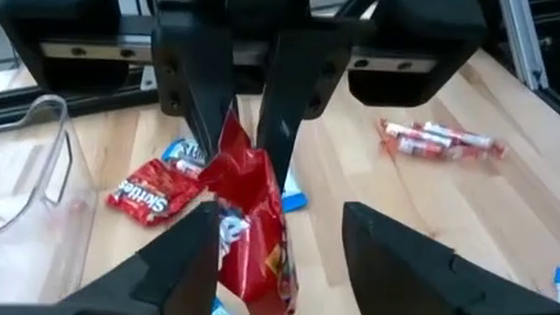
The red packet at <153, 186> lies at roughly 39.8 cm from the camera.
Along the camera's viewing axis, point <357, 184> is 39.2 cm out.
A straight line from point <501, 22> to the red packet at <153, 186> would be 45.0 cm long.
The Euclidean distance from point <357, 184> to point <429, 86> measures 20.1 cm.
